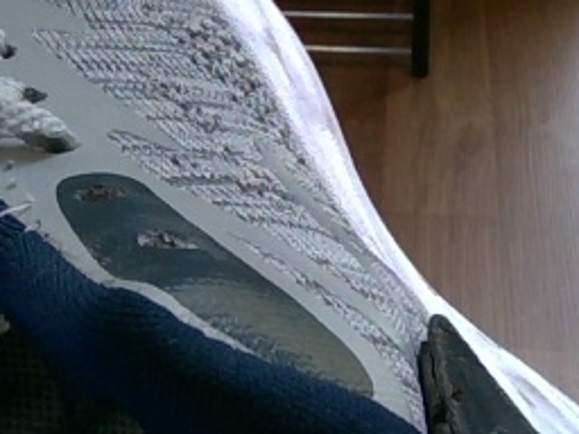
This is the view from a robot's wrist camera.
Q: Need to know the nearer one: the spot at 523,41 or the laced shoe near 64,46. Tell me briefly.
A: Closer: the laced shoe near 64,46
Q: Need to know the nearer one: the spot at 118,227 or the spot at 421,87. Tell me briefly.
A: Closer: the spot at 118,227
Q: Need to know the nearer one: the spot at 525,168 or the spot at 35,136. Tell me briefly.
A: Closer: the spot at 35,136
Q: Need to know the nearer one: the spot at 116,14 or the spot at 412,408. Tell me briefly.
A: Closer: the spot at 412,408
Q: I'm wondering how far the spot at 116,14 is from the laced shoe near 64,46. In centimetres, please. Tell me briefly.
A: 1.4 cm
